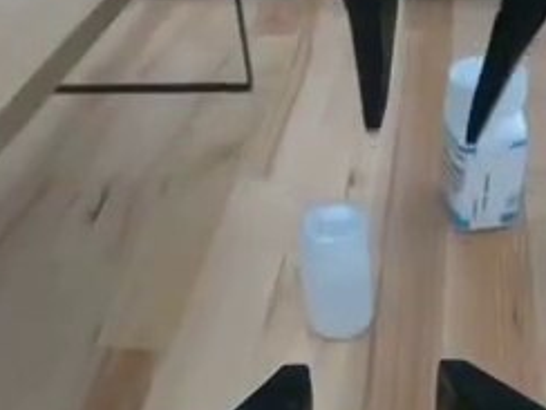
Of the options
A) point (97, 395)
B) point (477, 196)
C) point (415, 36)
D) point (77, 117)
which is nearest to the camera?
point (97, 395)

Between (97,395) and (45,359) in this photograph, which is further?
(45,359)

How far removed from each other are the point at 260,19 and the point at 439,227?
34.3 centimetres

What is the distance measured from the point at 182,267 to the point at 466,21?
1.206ft

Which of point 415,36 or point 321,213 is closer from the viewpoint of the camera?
point 321,213

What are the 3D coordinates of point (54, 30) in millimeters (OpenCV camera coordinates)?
(-86, -68, 297)

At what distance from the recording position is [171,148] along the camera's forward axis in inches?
20.02

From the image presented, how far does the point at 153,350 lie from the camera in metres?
0.354

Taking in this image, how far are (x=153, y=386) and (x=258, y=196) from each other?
0.506ft

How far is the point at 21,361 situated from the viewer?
14.07 inches

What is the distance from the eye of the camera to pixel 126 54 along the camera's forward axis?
648 mm

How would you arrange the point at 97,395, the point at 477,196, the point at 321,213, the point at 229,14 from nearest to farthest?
1. the point at 321,213
2. the point at 97,395
3. the point at 477,196
4. the point at 229,14

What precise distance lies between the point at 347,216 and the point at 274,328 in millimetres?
78

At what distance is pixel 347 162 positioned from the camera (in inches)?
18.54

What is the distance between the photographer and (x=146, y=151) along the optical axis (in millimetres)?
509

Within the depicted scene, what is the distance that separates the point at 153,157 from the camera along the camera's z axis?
50.3 cm

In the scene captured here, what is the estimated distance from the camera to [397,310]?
1.169 feet

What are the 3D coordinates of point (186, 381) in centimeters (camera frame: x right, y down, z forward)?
(-4.0, 8.3, 33.5)

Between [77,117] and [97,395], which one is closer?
[97,395]

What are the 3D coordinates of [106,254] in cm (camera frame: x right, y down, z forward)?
(-9.6, 2.9, 42.1)

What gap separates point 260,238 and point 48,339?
127 mm

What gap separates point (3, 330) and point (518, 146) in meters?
0.282

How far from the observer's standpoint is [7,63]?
27.5 cm
